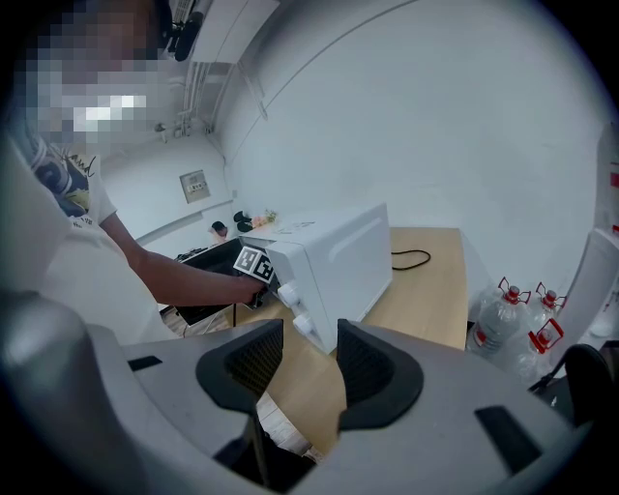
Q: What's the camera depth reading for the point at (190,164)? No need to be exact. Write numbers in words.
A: one thousand nine hundred forty-eight millimetres
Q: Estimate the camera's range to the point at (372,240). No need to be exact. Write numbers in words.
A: three hundred eleven millimetres
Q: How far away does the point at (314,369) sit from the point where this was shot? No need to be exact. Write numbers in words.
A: two hundred fifty-five millimetres
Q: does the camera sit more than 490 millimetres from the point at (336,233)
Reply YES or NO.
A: NO
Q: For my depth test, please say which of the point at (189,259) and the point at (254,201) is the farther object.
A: the point at (254,201)
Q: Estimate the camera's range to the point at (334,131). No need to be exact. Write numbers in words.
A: eight hundred fifty millimetres
